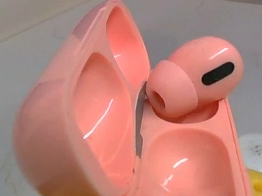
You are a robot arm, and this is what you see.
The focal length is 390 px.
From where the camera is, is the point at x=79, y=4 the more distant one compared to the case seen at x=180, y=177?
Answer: yes
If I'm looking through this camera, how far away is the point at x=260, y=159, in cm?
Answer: 30.4 cm
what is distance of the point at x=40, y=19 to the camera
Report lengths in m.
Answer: 0.715 m
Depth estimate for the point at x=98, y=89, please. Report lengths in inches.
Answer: 2.8 in
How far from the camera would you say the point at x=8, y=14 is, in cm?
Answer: 66.0 cm
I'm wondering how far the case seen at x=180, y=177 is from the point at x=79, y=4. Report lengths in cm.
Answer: 74.5 cm
